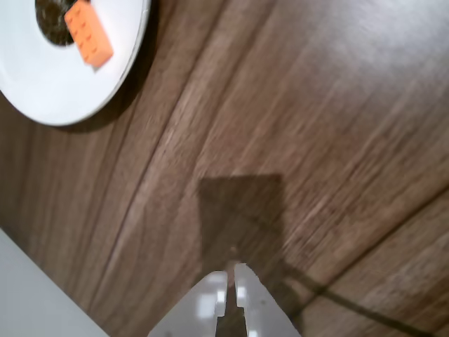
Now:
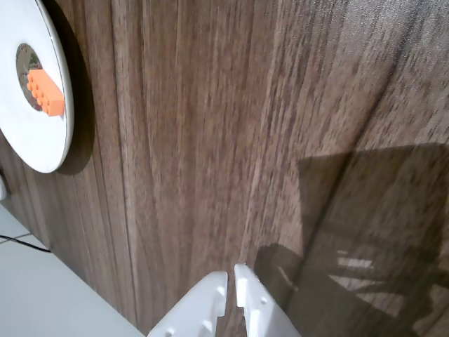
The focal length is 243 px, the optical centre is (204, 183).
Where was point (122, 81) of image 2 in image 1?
[201, 68]
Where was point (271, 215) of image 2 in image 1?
[316, 243]
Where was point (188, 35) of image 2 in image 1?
[307, 64]
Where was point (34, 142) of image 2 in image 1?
[29, 78]
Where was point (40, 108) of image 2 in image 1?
[56, 44]
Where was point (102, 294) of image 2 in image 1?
[47, 269]
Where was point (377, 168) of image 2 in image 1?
[424, 233]
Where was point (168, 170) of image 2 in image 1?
[216, 172]
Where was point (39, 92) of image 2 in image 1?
[84, 31]
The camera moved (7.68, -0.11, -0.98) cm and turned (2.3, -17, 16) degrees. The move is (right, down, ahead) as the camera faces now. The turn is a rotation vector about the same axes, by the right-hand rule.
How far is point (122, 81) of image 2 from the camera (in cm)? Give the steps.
Match in image 1: (201, 68)
Lens distortion: small
Without the rotation = (201, 68) rotated by (-2.3, 17, -16) degrees = (242, 73)
Disparity in x = 242 - 122 = 120 px
Pixels from centre = 242 - 204 = 38 px
Depth = (focal length · move right - pixels from centre · move ahead) / disparity = (243 · 7.68 - 38 · (-0.98)) / 120 = (1866.24 - (-37.24)) / 120 = 1903.48 / 120 = 15.9 cm
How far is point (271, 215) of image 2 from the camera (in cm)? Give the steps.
Match in image 1: (316, 243)
Lens distortion: small
Without the rotation = (316, 243) rotated by (-2.3, 17, -16) degrees = (440, 215)
Disparity in x = 440 - 271 = 169 px
Pixels from centre = 440 - 204 = 236 px
Depth = (focal length · move right - pixels from centre · move ahead) / disparity = (243 · 7.68 - 236 · (-0.98)) / 169 = (1866.24 - (-231.28)) / 169 = 2097.52 / 169 = 12.4 cm
